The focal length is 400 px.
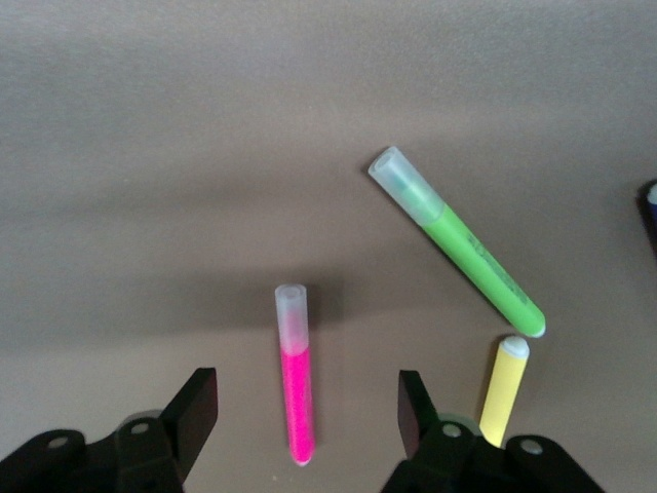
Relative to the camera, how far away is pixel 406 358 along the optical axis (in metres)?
0.238

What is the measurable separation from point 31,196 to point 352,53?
155 millimetres

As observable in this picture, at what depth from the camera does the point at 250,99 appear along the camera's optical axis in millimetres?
164

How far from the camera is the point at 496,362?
235 mm

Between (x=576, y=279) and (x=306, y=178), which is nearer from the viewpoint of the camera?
(x=306, y=178)

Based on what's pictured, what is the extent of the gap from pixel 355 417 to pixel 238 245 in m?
0.143

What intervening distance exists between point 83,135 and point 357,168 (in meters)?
0.118

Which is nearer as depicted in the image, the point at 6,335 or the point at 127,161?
the point at 127,161

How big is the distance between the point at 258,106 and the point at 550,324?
199mm

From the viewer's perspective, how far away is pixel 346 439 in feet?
0.884

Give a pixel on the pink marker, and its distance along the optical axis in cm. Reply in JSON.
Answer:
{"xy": [296, 377], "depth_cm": 22.6}

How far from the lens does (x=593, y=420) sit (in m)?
0.273

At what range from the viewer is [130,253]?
19.4 cm

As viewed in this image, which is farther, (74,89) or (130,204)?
(130,204)

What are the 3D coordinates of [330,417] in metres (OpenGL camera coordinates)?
(-0.001, -0.109, -0.259)

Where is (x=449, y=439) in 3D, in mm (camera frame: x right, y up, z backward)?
(32, -51, -107)

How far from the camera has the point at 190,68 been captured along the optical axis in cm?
15.7

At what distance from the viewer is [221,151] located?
17.3 cm
